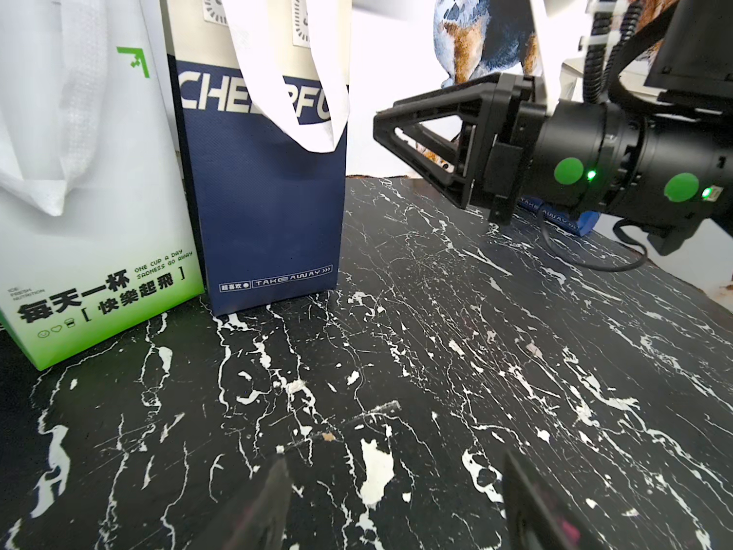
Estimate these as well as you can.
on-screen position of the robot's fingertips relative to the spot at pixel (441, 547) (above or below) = above
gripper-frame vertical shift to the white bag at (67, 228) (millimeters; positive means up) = 26
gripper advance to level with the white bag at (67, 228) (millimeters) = 133
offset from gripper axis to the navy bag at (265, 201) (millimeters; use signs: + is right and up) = -103, 27
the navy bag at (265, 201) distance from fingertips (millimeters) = 219
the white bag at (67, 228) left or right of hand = left
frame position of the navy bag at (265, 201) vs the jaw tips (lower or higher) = higher
